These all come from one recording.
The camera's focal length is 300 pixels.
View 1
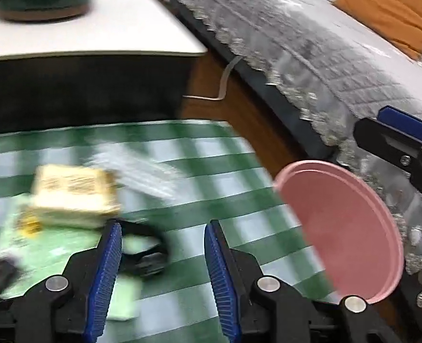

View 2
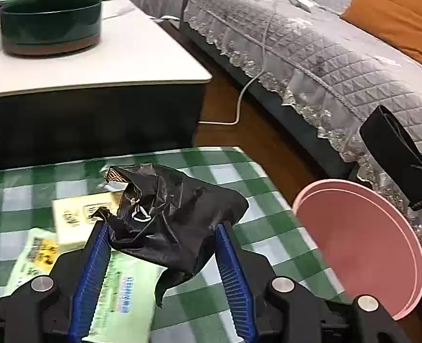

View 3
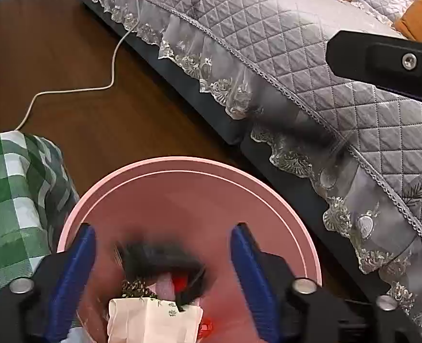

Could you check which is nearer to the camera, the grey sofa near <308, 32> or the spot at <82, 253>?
the spot at <82, 253>
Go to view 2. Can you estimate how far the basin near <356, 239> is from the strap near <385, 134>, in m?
0.390 metres
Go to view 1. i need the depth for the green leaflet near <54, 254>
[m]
0.207 metres
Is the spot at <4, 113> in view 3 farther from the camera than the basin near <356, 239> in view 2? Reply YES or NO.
YES
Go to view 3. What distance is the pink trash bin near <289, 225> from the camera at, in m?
0.316 metres
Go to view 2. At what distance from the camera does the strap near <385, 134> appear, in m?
0.164 metres
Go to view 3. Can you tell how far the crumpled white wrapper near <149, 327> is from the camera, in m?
0.361 metres
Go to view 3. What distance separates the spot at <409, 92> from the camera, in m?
0.082 metres
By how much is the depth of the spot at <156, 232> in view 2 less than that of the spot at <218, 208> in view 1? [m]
0.193 metres
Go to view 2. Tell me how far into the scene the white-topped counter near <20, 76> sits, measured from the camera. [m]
0.248 metres
